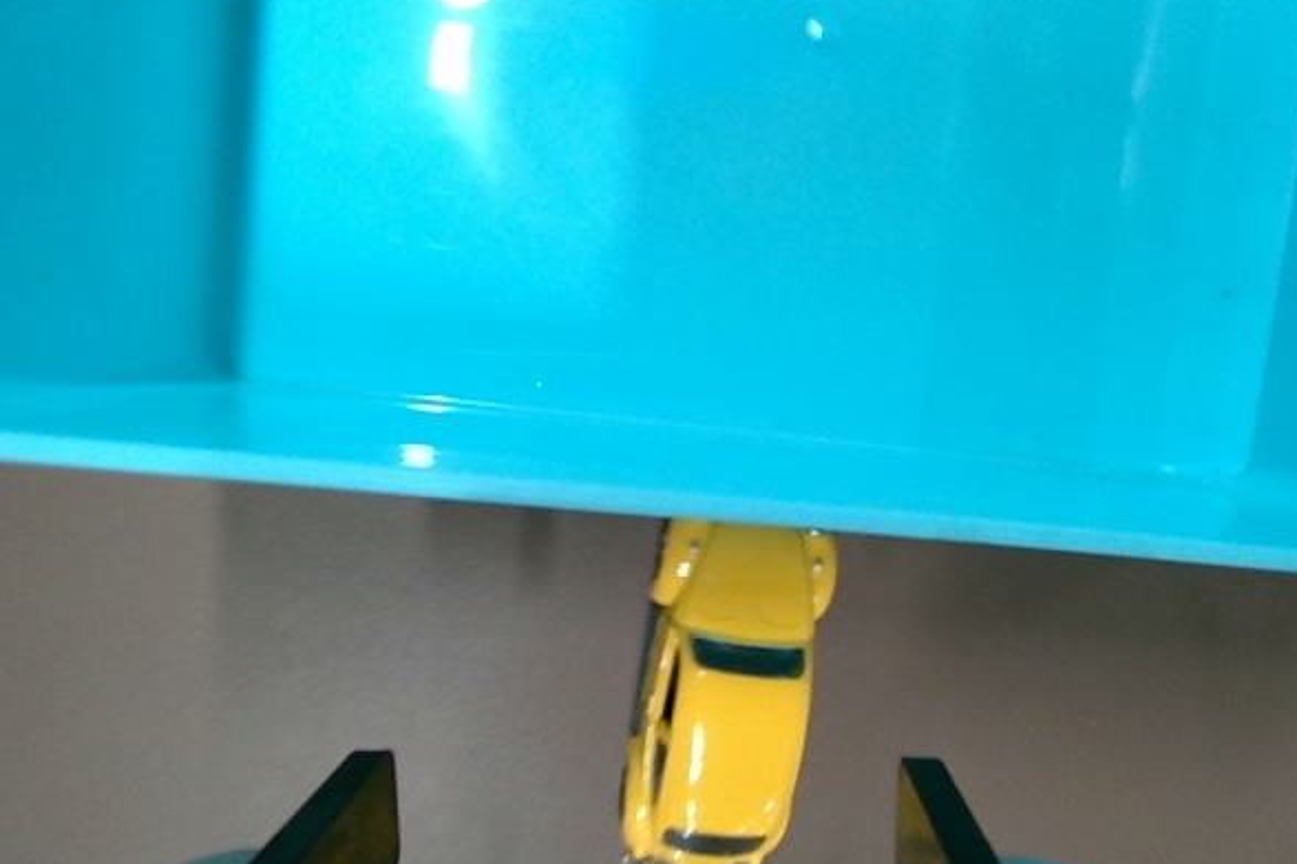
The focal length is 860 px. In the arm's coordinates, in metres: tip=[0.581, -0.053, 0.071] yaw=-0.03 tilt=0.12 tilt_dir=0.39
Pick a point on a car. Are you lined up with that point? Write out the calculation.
Car: pixel (721, 719)
Spot straight below the gripper: (640, 662)
Offset right in the image ≈ 0.020 m
Offset up in the image ≈ -0.009 m
Image right, in the arm's axes = (cos(yaw), sin(yaw)) = (cos(-0.03), sin(-0.03)) = (1.000, -0.030)
Image up, in the arm's axes = (-sin(yaw), cos(yaw)) = (0.030, 1.000)
Move = offset right × image right + offset up × image up = 0.020 × (1.000, -0.030) + (-0.009) × (0.030, 1.000) = (0.020, -0.010) m
Target = tip + move = (0.581, -0.053) + (0.020, -0.010) = (0.601, -0.063) m
Length of the move = √(0.020² + (-0.010)²) = 0.022 m
Lined up (within 0.02 m)? 0.022 ≥ 0.02, so no
